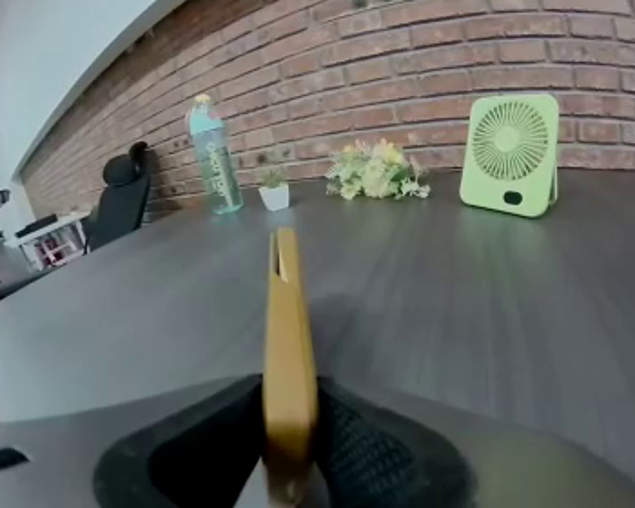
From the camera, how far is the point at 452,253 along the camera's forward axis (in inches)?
11.11

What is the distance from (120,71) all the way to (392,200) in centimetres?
134.6

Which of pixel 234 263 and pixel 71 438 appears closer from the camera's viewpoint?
pixel 71 438

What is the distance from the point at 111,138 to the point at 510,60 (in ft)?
5.522

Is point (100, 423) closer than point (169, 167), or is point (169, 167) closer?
point (100, 423)

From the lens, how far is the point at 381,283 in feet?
0.837

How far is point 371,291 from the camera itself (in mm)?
248

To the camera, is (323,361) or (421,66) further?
(421,66)

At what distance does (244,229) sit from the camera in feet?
1.572

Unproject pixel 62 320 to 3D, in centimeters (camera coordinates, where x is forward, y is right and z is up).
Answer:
(27.2, -33.4, -9.1)

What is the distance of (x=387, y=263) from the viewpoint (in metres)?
0.288

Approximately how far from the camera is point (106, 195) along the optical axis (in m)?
1.082

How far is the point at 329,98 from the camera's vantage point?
2.256 ft

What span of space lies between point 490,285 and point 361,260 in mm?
133

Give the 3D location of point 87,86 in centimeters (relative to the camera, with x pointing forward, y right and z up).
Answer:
(99.8, -117.4, 87.2)

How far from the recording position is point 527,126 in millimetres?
307

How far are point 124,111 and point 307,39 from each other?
983 millimetres

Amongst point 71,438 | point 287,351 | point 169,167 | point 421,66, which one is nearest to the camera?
point 287,351

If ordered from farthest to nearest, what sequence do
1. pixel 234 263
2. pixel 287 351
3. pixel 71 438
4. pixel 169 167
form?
pixel 169 167
pixel 234 263
pixel 71 438
pixel 287 351

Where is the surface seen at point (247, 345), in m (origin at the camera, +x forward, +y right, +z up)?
(0.207, -0.055, -0.073)

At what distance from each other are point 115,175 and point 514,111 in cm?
136.4

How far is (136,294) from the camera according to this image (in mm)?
310

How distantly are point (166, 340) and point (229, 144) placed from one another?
2.700 ft
